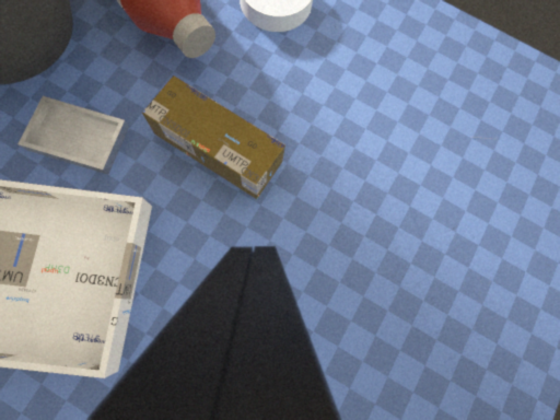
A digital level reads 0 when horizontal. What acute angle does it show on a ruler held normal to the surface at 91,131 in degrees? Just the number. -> 90
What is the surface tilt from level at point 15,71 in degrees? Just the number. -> 75
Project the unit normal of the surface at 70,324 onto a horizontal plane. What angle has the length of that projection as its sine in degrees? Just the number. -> 0
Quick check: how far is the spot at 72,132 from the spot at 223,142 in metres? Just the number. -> 0.127
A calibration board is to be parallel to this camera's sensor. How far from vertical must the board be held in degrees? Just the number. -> 76
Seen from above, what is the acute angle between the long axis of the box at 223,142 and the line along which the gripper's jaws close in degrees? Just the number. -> 33
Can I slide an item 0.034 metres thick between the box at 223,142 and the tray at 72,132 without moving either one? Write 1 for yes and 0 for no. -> 0
